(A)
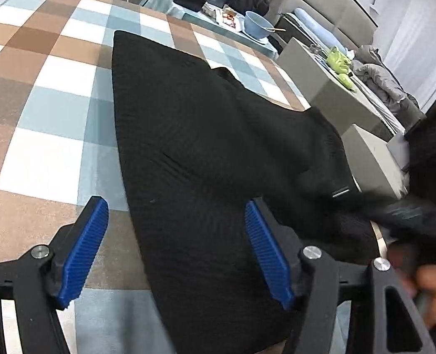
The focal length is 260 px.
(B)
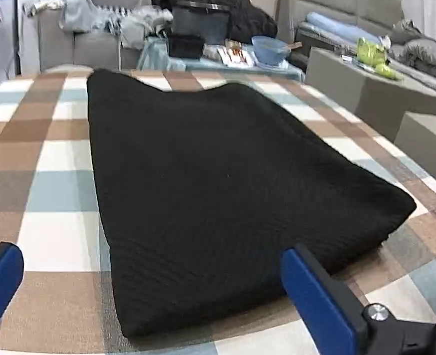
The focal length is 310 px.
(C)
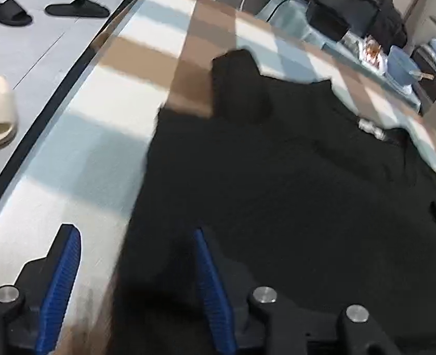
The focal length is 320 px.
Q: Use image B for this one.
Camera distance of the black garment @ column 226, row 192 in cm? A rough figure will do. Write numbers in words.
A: twenty-seven centimetres
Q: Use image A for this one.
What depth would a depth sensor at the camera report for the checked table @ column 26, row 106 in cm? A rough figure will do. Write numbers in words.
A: eighteen centimetres
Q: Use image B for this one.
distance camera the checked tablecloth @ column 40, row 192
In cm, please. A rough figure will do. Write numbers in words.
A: twenty-five centimetres
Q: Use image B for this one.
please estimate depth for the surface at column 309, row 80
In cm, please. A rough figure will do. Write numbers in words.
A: one hundred fourteen centimetres
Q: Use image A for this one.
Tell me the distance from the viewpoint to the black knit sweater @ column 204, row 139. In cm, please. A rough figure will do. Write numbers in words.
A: twenty-seven centimetres
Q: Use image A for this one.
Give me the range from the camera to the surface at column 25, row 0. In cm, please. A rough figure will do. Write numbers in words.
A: twenty-seven centimetres
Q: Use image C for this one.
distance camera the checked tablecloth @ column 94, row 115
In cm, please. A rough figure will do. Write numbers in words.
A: twenty centimetres
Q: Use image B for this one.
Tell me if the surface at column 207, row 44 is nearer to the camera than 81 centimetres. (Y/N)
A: N
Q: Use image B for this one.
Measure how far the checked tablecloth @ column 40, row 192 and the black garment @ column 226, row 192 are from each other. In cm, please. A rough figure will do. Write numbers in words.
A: seventeen centimetres
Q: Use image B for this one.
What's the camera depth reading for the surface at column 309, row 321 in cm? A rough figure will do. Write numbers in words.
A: nine centimetres
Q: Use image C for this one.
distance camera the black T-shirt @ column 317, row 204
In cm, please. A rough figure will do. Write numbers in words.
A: twenty-one centimetres
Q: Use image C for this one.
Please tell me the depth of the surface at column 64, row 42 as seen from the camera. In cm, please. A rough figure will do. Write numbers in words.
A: ninety-eight centimetres
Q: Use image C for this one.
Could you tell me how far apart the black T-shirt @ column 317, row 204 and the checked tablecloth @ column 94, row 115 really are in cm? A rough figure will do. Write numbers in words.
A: sixteen centimetres
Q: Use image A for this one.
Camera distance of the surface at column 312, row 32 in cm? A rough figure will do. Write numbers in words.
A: two hundred seventeen centimetres
